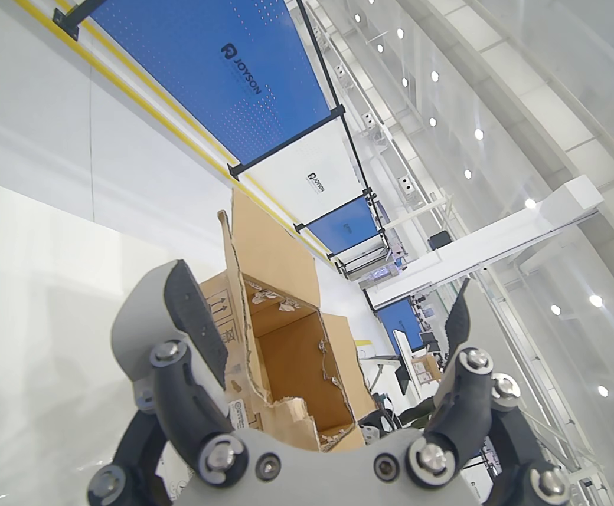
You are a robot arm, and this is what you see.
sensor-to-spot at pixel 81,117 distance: 4.3 feet.
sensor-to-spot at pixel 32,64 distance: 3.9 feet.
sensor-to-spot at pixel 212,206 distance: 6.8 feet.
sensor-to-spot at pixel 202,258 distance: 5.5 feet.
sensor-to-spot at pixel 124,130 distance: 5.1 feet.
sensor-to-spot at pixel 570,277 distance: 17.4 feet.
